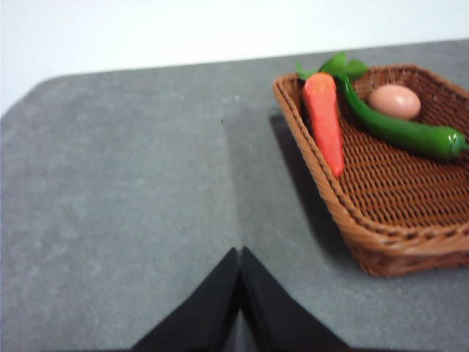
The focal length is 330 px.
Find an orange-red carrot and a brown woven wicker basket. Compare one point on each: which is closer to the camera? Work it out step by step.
Orange-red carrot: at (319, 97), depth ~ 37.4 cm
Brown woven wicker basket: at (398, 204), depth ~ 29.3 cm
Depths: 29.3 < 37.4
Closer to the camera: brown woven wicker basket
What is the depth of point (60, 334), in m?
0.225
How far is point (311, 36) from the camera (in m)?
0.708
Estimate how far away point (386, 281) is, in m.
0.243
